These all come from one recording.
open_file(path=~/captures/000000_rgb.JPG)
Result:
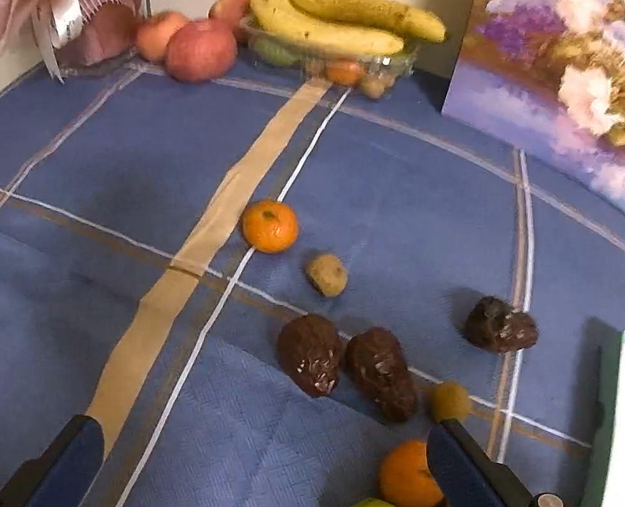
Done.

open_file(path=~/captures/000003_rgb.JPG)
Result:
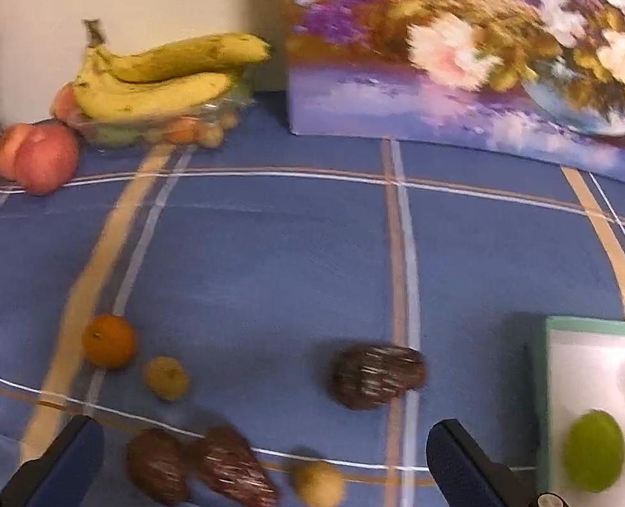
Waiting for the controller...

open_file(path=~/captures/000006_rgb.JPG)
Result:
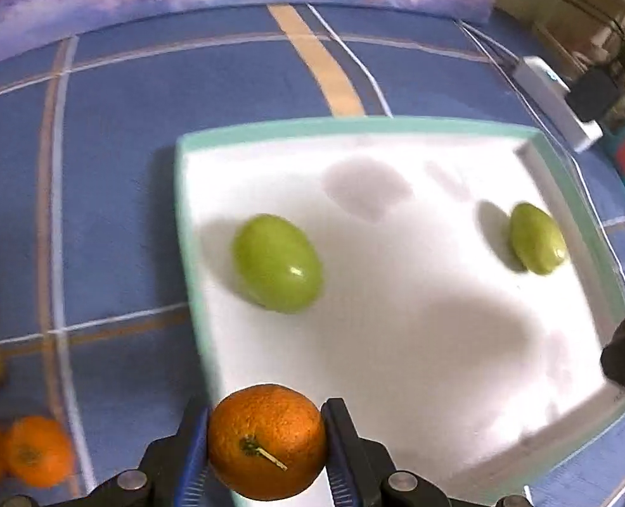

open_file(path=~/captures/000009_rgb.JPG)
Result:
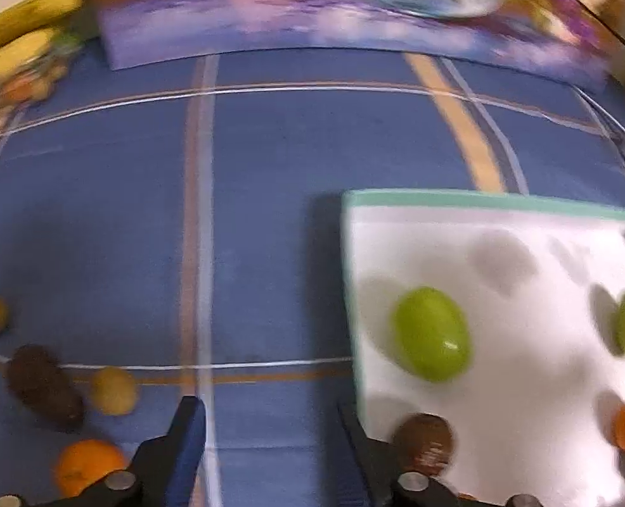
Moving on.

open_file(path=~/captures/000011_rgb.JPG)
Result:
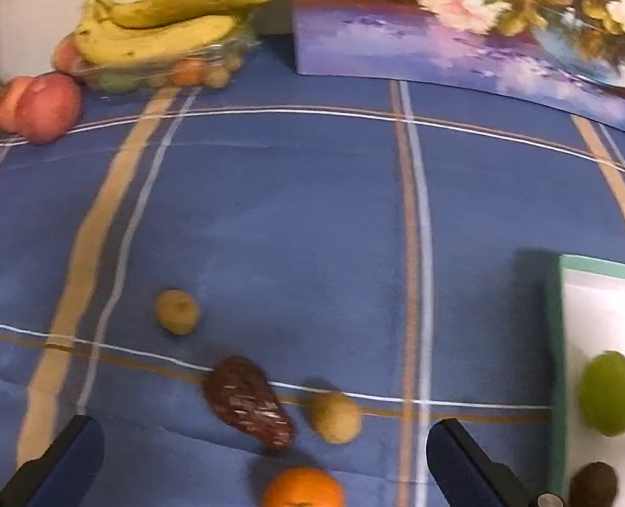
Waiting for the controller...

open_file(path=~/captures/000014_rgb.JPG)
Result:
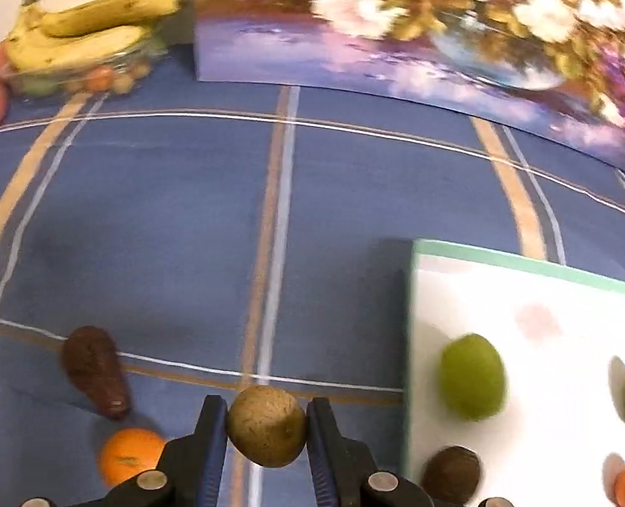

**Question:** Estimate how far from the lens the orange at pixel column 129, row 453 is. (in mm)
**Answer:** about 153 mm

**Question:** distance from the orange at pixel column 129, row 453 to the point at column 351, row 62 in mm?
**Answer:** about 380 mm

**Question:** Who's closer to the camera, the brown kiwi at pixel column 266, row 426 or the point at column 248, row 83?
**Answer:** the brown kiwi at pixel column 266, row 426

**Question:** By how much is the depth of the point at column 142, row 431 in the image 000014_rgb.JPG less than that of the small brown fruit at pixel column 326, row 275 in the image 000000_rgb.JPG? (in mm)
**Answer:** 72 mm

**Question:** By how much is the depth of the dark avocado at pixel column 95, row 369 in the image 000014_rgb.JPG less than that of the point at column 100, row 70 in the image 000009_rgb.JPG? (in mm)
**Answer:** 150 mm

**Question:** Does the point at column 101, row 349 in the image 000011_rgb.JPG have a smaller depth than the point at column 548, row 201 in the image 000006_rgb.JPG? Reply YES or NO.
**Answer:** YES

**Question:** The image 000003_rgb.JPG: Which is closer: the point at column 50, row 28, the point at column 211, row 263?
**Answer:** the point at column 211, row 263

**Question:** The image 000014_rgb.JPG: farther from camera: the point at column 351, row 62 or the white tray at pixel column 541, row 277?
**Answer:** the point at column 351, row 62

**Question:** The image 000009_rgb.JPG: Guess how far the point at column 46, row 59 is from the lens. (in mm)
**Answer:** about 284 mm

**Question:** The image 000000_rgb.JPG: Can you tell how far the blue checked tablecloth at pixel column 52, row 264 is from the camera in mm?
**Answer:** about 234 mm

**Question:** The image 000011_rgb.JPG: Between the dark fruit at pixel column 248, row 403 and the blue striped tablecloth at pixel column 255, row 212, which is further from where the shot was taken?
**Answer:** the blue striped tablecloth

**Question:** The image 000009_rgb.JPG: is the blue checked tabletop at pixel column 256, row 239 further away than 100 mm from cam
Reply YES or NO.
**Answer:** YES

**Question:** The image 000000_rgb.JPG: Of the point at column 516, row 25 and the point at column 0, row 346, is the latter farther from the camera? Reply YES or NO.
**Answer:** NO

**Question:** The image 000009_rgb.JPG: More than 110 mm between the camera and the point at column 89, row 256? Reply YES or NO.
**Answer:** YES

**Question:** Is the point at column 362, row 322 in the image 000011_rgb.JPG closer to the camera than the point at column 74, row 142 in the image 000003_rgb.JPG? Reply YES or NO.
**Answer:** YES

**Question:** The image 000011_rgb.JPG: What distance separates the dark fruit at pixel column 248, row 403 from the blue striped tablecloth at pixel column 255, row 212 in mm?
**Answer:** about 134 mm

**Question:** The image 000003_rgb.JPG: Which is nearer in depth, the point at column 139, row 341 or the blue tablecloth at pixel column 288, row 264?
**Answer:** the point at column 139, row 341

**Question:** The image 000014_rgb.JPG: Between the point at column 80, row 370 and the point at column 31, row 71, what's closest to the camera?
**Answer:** the point at column 80, row 370

